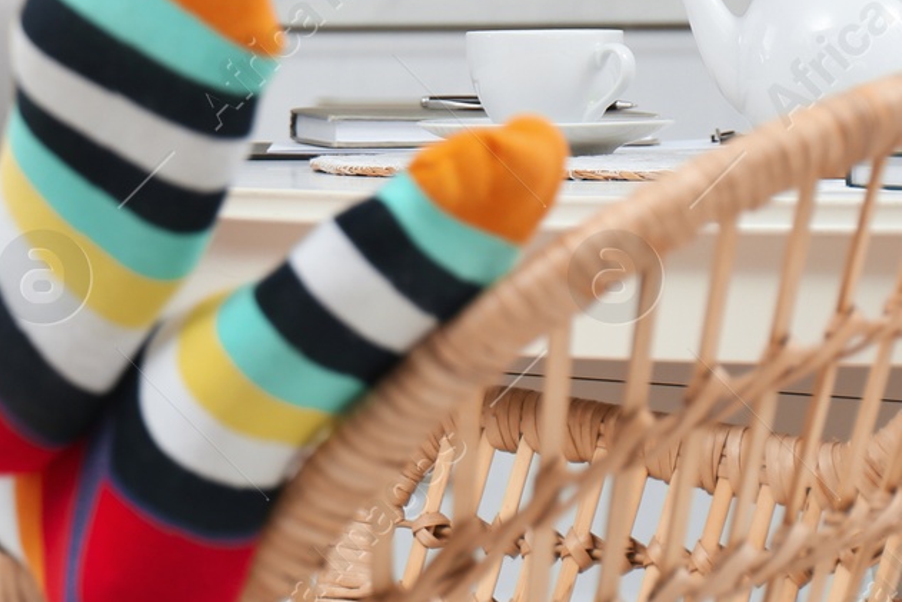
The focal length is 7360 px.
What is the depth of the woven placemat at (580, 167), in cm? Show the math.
Endpoints: (309, 165), (699, 155)
True span ~ 28.1 cm
Apparent span = sqrt((699 - 309)**2 + (165 - 155)**2) = 390 px
Depth = focal length * true span / apparent span = 7360 * 28.1 / 390 = 530.3 cm
